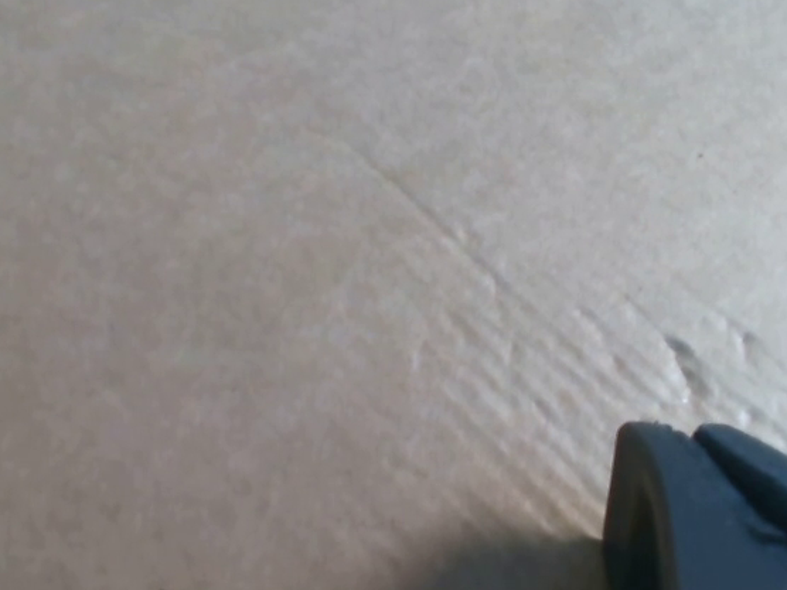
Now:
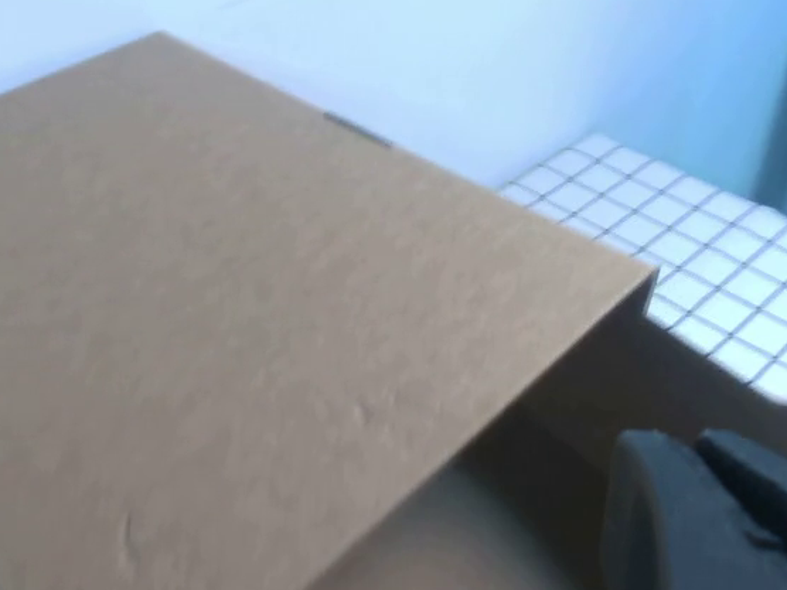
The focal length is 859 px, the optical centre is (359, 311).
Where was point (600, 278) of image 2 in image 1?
out of view
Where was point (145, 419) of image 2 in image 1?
[239, 414]
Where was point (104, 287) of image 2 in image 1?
[89, 39]
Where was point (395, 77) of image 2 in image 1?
out of view
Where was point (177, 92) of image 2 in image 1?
out of view
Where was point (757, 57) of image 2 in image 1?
out of view
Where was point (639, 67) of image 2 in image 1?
out of view
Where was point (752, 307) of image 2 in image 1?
out of view
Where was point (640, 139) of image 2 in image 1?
out of view
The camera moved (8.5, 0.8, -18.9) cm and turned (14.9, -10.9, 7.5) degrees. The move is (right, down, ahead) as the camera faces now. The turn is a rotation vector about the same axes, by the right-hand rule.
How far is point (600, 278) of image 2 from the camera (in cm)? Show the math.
Same point in image 1: out of view, so can't triangulate
Depth ≈ 34.4 cm
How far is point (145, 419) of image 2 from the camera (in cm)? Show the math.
Same point in image 1: (239, 414)
Lens distortion: small
Without the rotation = (239, 414) rotated by (-14.9, 10.9, -7.5) degrees = (432, 657)
Parallax in x = 432 − 145 = 287 px
Pixels from centre = 432 − 359 = 73 px
Depth = (focal length × move right − pixels from centre × move ahead) ÷ parallax = (859 × 8.5 − 73 × (-18.9)) ÷ 287 = (7301.5 − (-1379.7)) ÷ 287 = 8681.2 ÷ 287 = 30.2 cm
